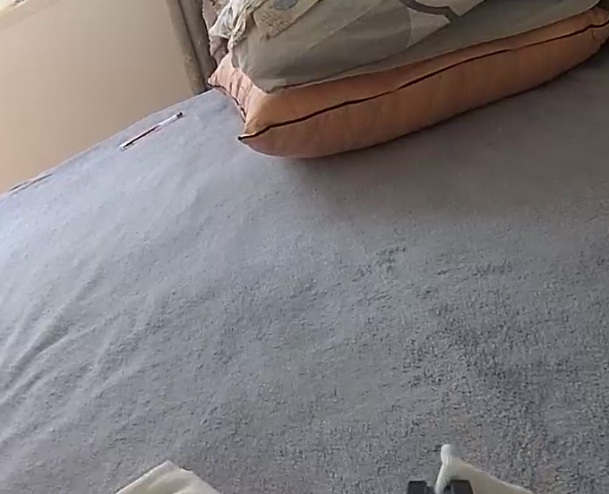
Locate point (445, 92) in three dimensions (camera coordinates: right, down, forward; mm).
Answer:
(133, -153, 632)

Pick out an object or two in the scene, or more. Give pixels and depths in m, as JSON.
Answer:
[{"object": "bed", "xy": [265, 301], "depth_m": 0.462}]

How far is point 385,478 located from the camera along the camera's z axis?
0.28 metres

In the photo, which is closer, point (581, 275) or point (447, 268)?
point (581, 275)

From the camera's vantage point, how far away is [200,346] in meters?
0.45

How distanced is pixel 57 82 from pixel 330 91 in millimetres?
2013

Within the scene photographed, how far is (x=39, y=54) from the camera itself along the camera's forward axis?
227.7 cm

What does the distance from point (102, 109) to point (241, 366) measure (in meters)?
2.19

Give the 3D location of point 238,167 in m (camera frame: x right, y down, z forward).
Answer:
(-0.081, -0.096, 0.803)

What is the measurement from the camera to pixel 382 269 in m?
0.43

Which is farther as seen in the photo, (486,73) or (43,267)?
(43,267)

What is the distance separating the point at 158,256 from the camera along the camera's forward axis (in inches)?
24.97

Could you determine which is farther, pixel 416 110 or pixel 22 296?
pixel 22 296

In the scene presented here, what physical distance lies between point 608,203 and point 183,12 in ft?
6.80

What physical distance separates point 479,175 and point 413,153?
4.44 inches

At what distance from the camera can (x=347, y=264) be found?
46.0 centimetres

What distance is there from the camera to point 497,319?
33.7cm

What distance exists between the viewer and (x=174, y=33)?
7.329 ft
